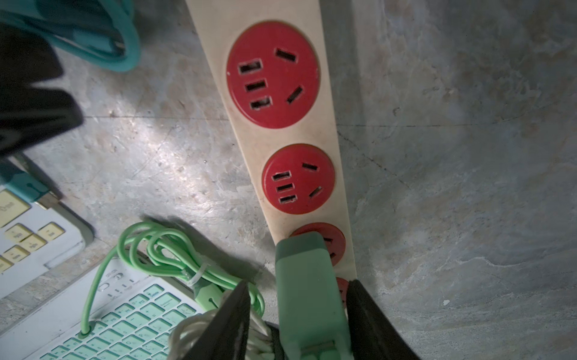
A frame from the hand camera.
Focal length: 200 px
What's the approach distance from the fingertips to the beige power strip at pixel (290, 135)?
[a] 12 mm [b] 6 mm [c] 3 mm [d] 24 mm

[d]

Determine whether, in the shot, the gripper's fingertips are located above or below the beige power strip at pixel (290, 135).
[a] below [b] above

[a]

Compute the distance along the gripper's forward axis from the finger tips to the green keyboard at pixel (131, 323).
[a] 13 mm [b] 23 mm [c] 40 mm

[c]

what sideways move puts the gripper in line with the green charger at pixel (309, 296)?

right 6 mm

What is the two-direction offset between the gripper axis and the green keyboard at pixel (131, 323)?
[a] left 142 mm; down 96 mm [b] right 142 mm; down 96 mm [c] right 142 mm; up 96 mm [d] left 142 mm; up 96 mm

[a]

